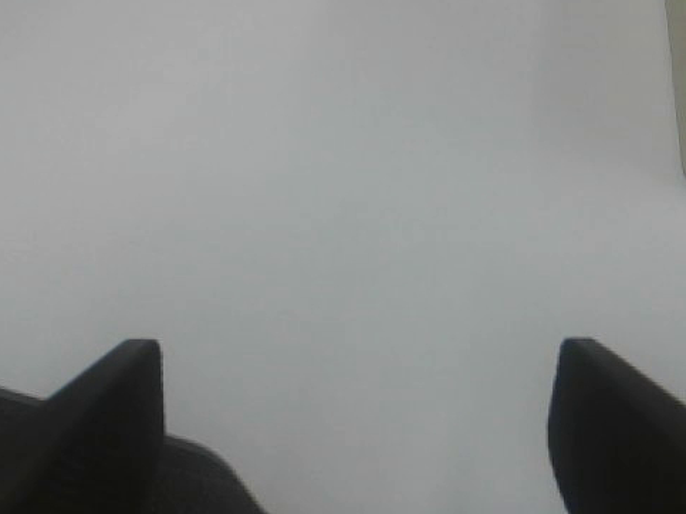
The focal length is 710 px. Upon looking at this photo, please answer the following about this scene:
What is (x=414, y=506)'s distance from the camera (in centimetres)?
31.5

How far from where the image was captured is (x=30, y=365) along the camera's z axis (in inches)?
13.85

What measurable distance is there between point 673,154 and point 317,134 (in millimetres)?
210

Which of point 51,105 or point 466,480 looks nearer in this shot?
point 466,480

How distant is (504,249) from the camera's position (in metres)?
0.381

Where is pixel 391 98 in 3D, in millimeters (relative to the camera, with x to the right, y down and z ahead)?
(30, -99, 438)

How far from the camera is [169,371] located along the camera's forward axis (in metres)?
0.349

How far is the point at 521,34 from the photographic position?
1.522ft

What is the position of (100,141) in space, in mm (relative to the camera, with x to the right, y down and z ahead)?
(-145, -69, 424)

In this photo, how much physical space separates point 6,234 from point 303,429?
19.6cm

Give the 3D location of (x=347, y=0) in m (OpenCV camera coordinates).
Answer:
(0.003, -0.179, 0.485)

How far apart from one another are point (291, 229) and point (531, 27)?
0.729ft

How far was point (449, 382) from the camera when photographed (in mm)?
343

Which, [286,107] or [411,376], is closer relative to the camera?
[411,376]

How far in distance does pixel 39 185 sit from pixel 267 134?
0.133 meters

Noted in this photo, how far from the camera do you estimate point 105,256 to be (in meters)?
0.383

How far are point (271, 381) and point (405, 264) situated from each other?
9.2cm

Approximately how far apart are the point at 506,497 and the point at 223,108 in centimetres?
27.1

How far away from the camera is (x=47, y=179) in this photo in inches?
16.15

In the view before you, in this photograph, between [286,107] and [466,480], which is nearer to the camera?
[466,480]

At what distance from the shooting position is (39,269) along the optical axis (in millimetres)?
380
